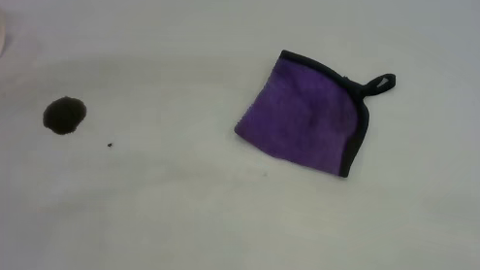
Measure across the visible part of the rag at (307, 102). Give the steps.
Physical span ≈ 11.5 cm
Edge pixels: (266, 80), (366, 133)
Span in pixels = sqrt((366 - 266)^2 + (133 - 80)^2) = 113 px
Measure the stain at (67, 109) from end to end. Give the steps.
Physical span ≈ 4.3 cm
Edge pixels: (52, 131), (76, 98)
Span in pixels = sqrt((76 - 52)^2 + (131 - 98)^2) = 41 px
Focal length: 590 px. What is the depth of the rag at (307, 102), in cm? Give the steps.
Distance = focal length * physical span / span in pixels = 590 * 11.5 / 113 = 60.0 cm
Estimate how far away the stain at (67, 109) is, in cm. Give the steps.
Distance = focal length * physical span / span in pixels = 590 * 4.3 / 41 = 61.9 cm
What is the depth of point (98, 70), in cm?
61.9
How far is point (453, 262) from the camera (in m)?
0.519
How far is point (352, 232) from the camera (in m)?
0.531
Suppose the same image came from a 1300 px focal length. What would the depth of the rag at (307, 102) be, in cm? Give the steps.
Distance = focal length * physical span / span in pixels = 1300 * 11.5 / 113 = 132.3 cm
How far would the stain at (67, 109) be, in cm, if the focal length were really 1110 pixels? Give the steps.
Distance = focal length * physical span / span in pixels = 1110 * 4.3 / 41 = 116.4 cm
